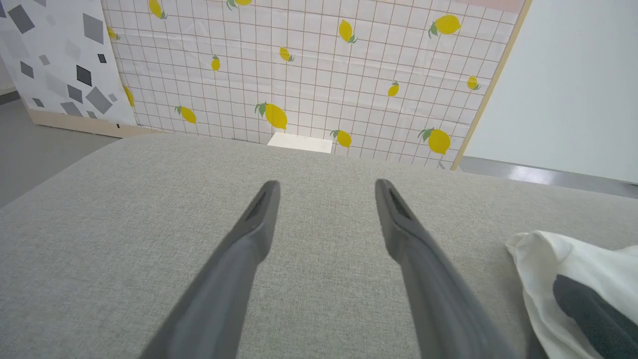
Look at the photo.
Input: Give me the range from the camera to the spot at x=478, y=80. In centimeters, please.
Output: The depth at the spot at x=478, y=80 is 75.3 centimetres.
Input: delta depth the spot at x=182, y=129 vs the spot at x=381, y=323? In centimeters, please.
Output: Behind the spot at x=381, y=323, at a greater camera distance, sits the spot at x=182, y=129, by 78.3 centimetres.
Input: Determine the additional camera distance of the spot at x=496, y=90 over the spot at x=561, y=231. In centimeters, please.
Output: The spot at x=496, y=90 sits deeper in the scene than the spot at x=561, y=231, by 64.0 centimetres.
Input: Estimate how far from the lens the spot at x=287, y=236 is. In centimeters, please.
Output: The spot at x=287, y=236 lies at roughly 24.0 centimetres from the camera.
Input: Not the pixel distance, the real one: how far is the spot at x=381, y=323 from the spot at x=287, y=236? In centimeters, please.
Output: A straight line from the spot at x=381, y=323 to the spot at x=287, y=236 would be 11.0 centimetres long.
Input: Could you work out the distance between the spot at x=561, y=231 and the spot at x=496, y=90? In centimeters, please.
Output: A straight line from the spot at x=561, y=231 to the spot at x=496, y=90 would be 84.4 centimetres long.
